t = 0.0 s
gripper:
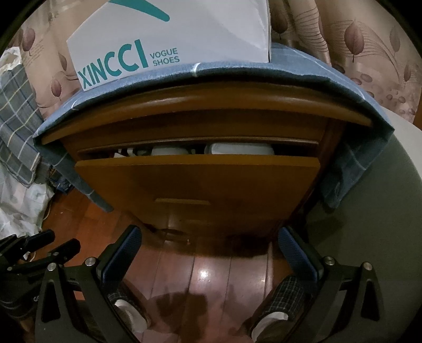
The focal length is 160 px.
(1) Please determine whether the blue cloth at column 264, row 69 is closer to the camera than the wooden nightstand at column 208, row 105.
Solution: yes
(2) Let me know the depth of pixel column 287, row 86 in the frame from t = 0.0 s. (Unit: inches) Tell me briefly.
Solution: Close to 4.1 in.
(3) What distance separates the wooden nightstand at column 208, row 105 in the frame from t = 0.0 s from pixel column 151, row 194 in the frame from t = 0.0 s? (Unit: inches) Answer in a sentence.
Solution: They're about 7.5 in apart.
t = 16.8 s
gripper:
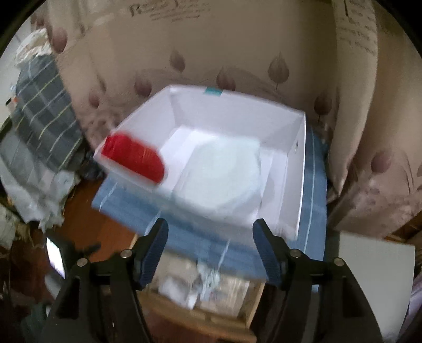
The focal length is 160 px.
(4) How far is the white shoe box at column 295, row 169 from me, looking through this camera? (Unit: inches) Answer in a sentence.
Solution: The camera is 9.8 in from the white shoe box at column 295, row 169.
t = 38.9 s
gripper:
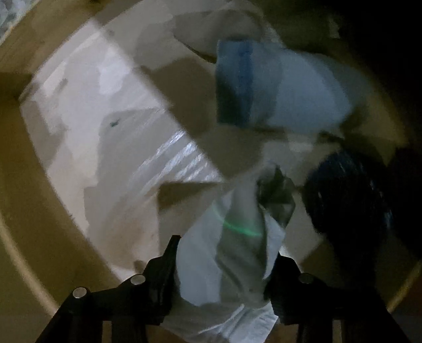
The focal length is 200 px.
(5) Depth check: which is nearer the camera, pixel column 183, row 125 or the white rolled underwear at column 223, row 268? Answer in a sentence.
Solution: The white rolled underwear at column 223, row 268 is closer to the camera.
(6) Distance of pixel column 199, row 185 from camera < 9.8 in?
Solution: yes
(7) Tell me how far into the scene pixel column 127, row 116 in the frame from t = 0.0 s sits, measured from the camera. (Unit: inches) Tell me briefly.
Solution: 5.2 in.
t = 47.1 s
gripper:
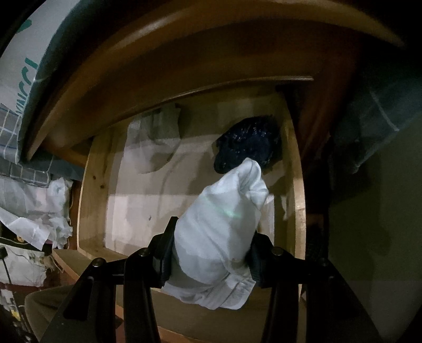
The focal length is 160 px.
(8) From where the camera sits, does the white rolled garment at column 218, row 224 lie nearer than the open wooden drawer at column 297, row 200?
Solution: yes
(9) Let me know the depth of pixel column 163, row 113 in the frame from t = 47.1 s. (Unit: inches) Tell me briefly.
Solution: Roughly 9.9 in from the viewpoint.
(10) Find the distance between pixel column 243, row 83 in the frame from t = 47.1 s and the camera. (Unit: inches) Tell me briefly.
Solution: 3.9 in, roughly.
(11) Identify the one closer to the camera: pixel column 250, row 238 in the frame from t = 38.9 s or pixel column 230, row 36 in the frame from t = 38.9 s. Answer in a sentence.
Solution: Pixel column 250, row 238 in the frame from t = 38.9 s is closer.
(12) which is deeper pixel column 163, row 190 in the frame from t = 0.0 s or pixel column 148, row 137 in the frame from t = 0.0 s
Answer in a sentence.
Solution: Pixel column 163, row 190 in the frame from t = 0.0 s sits farther back.
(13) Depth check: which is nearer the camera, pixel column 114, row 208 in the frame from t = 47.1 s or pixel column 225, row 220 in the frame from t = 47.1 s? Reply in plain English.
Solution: Closer: pixel column 225, row 220 in the frame from t = 47.1 s
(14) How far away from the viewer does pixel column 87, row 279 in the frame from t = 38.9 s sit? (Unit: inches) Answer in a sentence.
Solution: The camera is 4.5 in from pixel column 87, row 279 in the frame from t = 38.9 s.
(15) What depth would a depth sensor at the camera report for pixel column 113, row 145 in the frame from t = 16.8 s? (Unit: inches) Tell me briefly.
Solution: 8.2 in or so.
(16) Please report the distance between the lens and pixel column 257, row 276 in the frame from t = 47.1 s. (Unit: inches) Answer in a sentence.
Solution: It's about 2.7 in away.
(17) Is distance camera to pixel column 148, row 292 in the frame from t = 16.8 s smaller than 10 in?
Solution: no
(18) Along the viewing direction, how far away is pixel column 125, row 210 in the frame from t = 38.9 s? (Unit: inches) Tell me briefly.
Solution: Estimated at 4.7 in.
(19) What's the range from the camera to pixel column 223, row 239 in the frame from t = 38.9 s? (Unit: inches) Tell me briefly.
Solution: Around 3.3 in.
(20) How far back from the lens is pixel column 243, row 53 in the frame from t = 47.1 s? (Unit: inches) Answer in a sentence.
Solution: Its depth is about 2.8 in.
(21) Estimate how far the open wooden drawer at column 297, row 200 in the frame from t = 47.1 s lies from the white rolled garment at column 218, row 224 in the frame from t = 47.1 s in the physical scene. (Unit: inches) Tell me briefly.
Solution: Looks like 3.3 in.
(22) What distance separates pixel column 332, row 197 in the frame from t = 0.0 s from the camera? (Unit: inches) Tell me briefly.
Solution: 7.9 in from the camera.
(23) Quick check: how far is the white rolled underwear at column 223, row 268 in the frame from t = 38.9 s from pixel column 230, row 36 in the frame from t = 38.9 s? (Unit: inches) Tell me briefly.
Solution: Straight line: 5.6 in.
